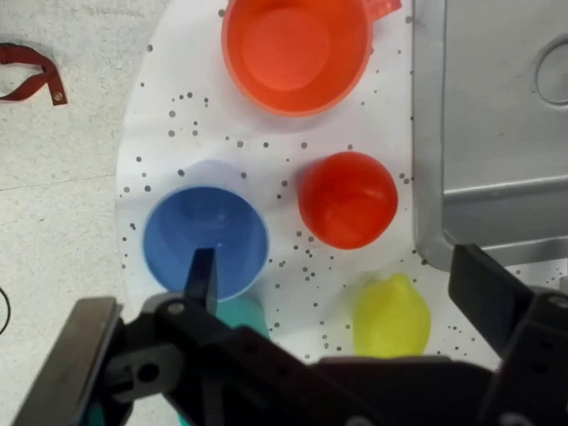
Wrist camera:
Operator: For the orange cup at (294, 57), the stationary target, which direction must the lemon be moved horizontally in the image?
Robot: left
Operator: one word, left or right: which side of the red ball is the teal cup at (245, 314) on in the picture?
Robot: left
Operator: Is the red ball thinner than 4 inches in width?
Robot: yes
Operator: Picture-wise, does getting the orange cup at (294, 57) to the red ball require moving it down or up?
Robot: down
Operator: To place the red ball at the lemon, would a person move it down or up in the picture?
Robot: down
